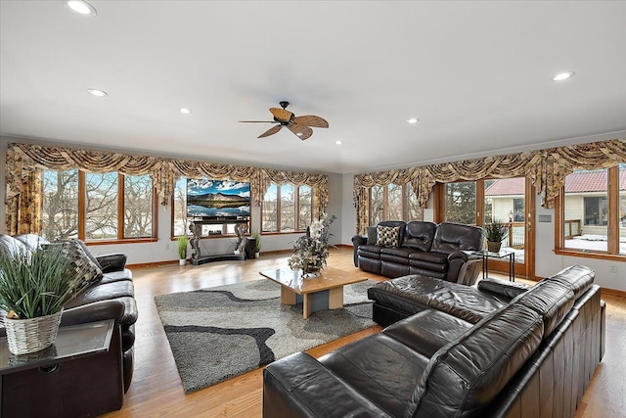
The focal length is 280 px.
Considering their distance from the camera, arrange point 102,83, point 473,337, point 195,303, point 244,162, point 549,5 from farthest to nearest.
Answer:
point 244,162 > point 195,303 > point 102,83 > point 549,5 > point 473,337

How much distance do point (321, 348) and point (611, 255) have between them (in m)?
4.87

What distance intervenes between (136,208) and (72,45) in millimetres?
4357

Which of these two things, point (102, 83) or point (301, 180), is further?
point (301, 180)

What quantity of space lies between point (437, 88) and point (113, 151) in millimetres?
5849

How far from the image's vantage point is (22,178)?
4.73 m

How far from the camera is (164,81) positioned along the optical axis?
8.91ft

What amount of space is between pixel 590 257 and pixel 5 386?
671 cm

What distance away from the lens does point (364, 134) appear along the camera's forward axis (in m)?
4.64

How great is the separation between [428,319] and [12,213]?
6473mm

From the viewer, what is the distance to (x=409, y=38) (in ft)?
6.61

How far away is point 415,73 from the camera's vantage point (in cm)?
255

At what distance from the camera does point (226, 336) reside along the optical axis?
277cm

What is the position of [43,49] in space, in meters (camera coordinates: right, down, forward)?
(-2.09, -1.24, 2.17)

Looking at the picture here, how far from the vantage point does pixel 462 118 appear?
149 inches

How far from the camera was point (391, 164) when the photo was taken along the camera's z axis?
7152 millimetres

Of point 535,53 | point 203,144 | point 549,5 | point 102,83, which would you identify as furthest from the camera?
point 203,144

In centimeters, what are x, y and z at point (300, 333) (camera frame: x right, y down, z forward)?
(-12, 126, 282)

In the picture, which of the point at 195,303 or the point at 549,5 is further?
the point at 195,303

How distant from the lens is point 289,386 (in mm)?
1145

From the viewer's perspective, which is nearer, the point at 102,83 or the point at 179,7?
the point at 179,7

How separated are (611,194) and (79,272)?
707 cm

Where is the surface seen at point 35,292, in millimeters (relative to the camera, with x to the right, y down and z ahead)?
(-1383, 415, 1393)
